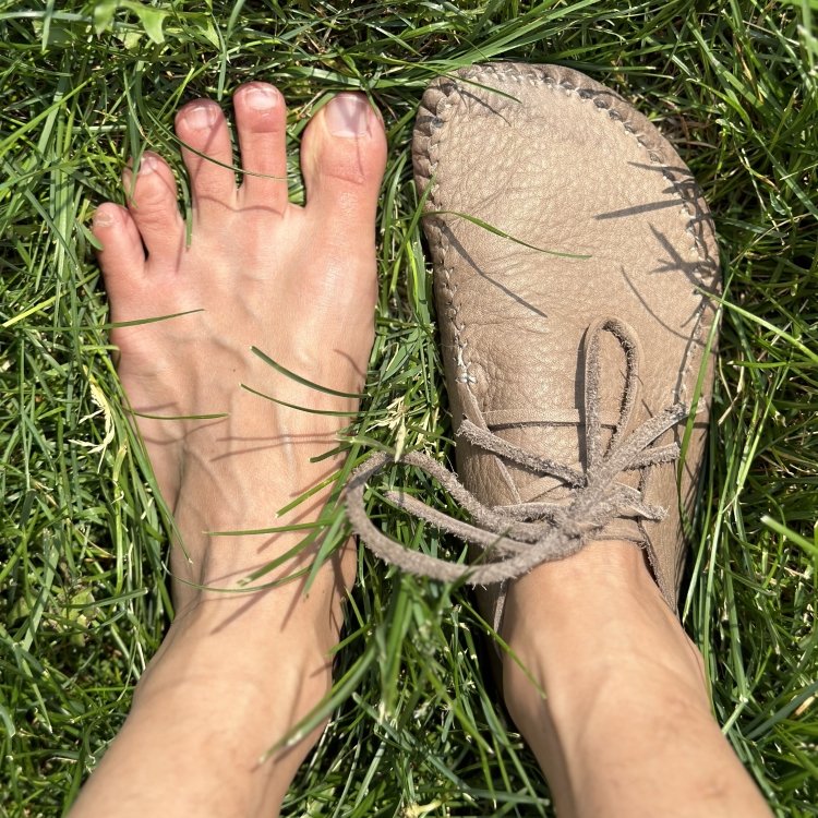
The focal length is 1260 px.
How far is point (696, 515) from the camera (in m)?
0.44
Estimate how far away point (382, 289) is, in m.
0.44
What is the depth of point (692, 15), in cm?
41.4
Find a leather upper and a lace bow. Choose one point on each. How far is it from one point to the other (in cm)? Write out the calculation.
Leather upper: pixel (540, 299), depth ≈ 42.1 cm
Lace bow: pixel (530, 521), depth ≈ 40.0 cm
Gap in the image plane ≈ 7.3 cm
Depth gap = 42.1 - 40.0 = 2.1 cm
Total distance = √(gap in the image plane² + depth gap²) = √(7.3² + 2.1²) = 7.6 cm
